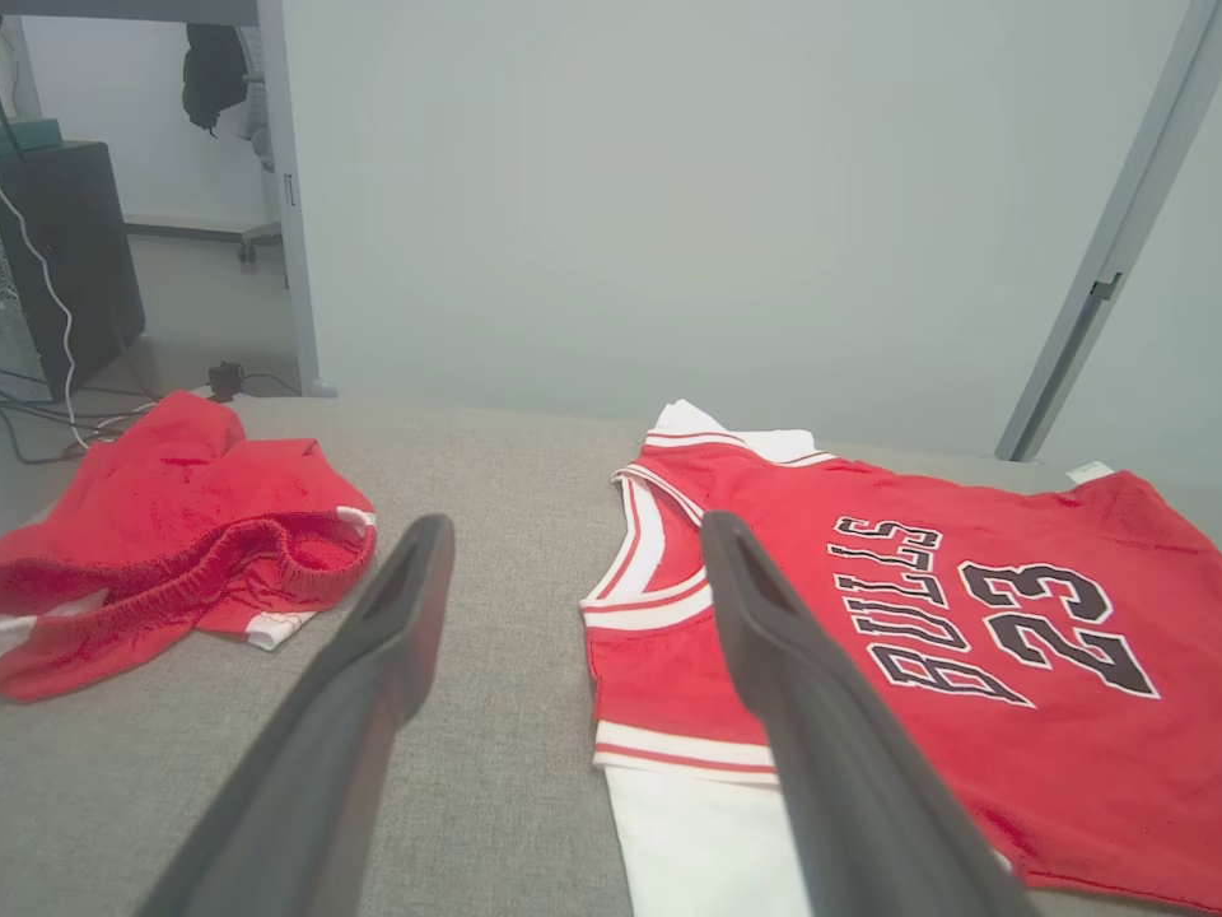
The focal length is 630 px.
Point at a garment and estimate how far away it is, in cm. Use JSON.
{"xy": [164, 513], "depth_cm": 34.4}
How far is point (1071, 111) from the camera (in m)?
0.675
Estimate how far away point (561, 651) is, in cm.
30.5
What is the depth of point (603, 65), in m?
0.677
